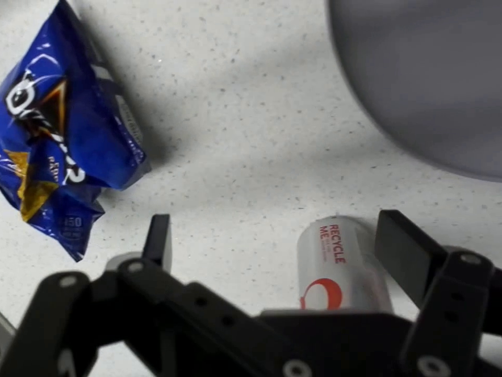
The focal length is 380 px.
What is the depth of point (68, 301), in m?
0.097
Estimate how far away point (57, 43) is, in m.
0.218
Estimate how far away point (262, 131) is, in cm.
26.3
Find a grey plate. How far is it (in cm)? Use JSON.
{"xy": [434, 54], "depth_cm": 21.8}
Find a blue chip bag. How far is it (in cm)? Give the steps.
Position in the image: (53, 142)
Edge pixels: (4, 80), (136, 180)
Apparent span = √((136 − 4)² + (180 − 80)²) = 166 px
Actual span ≈ 9.9 cm
Distance from the camera = focal length × actual span / apparent span = 380 × 9.9 / 166 = 22.7 cm
